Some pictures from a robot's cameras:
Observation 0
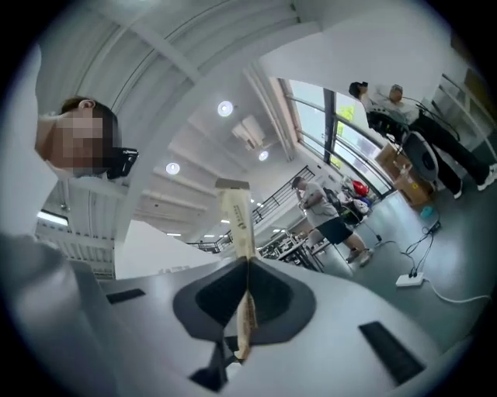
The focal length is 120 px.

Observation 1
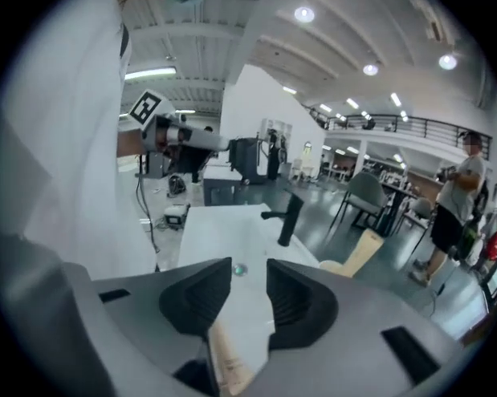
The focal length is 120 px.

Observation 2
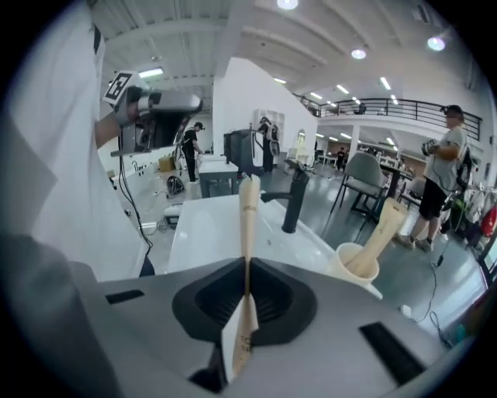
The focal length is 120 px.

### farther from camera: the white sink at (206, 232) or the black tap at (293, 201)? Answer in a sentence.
Depth comparison of the white sink at (206, 232) and the black tap at (293, 201): the farther is the white sink.

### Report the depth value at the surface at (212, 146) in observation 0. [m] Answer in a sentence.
The scene depth at the surface at (212, 146) in observation 0 is 5.16 metres.

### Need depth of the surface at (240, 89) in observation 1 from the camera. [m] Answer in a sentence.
From the lens, the surface at (240, 89) in observation 1 is about 2.50 metres away.

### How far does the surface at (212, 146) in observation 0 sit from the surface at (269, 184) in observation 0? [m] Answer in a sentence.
The real-world distance between the surface at (269, 184) in observation 0 and the surface at (212, 146) in observation 0 is approximately 3.88 metres.

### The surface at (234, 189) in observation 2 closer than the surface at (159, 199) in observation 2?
Yep.

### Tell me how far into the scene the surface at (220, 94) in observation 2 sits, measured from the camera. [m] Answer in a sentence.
The depth of the surface at (220, 94) in observation 2 is 2.15 metres.

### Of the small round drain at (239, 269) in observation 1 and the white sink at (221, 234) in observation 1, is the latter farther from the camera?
Yep.

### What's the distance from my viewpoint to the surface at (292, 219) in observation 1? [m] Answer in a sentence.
The surface at (292, 219) in observation 1 has a depth from the camera of 0.36 metres.

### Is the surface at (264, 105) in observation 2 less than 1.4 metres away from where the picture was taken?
Nope.

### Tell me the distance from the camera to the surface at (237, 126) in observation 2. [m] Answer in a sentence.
The estimated depth of the surface at (237, 126) in observation 2 from the camera is 3.08 metres.

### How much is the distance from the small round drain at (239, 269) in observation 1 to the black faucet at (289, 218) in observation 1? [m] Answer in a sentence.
In the real scene, the small round drain at (239, 269) in observation 1 and the black faucet at (289, 218) in observation 1 are separated by 0.21 metres, point to point.

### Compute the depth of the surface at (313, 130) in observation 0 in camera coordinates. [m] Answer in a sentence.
The camera sees the surface at (313, 130) in observation 0 at a depth of 3.76 metres.

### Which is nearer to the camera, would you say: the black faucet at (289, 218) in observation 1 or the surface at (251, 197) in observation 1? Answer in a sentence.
In the depth comparison of the black faucet at (289, 218) in observation 1 and the surface at (251, 197) in observation 1, the closer one is the black faucet at (289, 218) in observation 1.

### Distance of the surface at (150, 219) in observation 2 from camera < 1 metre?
Nope.

